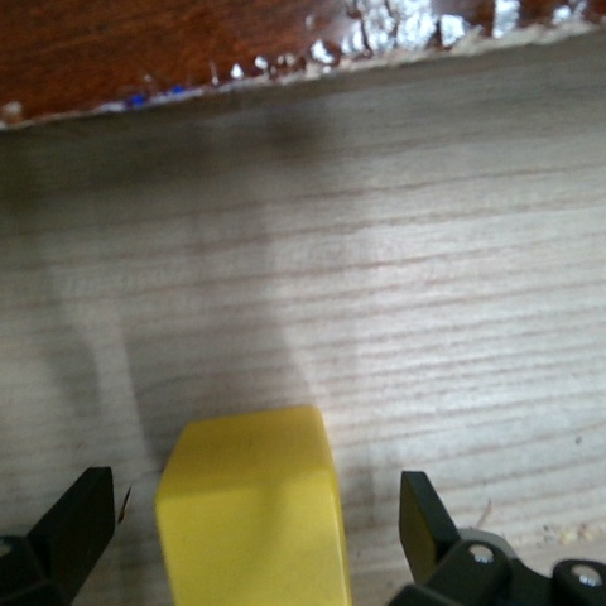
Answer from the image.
> If I wanted my jaws lined up with the block, how far would I slide sideways?
0.001 metres to the left.
